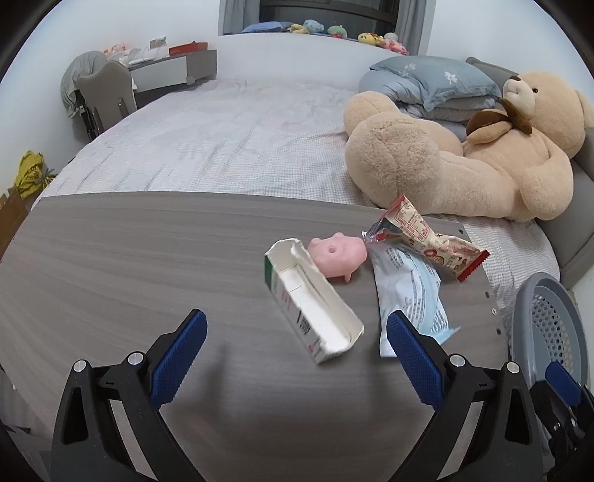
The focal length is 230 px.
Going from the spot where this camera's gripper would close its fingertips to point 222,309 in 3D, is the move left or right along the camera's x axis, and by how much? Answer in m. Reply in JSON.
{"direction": "left", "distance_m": 0.056}

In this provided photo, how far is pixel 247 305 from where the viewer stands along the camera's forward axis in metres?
0.166

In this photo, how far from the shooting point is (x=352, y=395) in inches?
5.03

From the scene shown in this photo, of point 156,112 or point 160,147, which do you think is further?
point 156,112

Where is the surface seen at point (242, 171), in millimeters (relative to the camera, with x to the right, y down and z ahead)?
(-116, -166, 457)

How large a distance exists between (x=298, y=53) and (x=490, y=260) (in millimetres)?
1603

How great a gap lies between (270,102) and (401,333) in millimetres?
1033

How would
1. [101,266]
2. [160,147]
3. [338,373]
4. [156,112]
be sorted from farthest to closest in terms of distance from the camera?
[156,112] → [160,147] → [101,266] → [338,373]

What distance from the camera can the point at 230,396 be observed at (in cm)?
12.1

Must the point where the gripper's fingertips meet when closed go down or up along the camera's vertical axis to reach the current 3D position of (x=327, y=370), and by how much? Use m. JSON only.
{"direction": "down", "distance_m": 0.049}

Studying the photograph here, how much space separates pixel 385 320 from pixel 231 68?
179.5 centimetres

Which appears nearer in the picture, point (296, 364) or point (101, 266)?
point (296, 364)

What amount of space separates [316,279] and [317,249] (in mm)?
38

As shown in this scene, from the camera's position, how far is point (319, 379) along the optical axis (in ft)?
0.443

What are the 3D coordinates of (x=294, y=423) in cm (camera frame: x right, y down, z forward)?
(-0.2, 11.1, 11.3)

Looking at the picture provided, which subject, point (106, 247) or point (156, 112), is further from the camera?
point (156, 112)

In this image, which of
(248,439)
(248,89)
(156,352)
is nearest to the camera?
(156,352)

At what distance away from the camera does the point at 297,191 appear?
423mm

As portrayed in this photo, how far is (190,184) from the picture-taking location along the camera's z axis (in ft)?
1.363

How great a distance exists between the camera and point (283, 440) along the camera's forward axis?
0.105 meters

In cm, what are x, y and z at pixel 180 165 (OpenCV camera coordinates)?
(-27.5, -19.7, 46.2)

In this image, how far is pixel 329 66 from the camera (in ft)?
3.857

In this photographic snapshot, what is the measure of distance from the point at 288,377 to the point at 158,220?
0.665 feet

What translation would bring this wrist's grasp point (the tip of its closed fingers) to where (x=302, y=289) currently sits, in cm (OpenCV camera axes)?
(0.3, -1.0, 0.8)

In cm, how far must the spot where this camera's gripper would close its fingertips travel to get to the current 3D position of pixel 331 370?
5.5

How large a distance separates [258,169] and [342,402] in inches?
17.79

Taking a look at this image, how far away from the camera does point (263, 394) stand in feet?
0.410
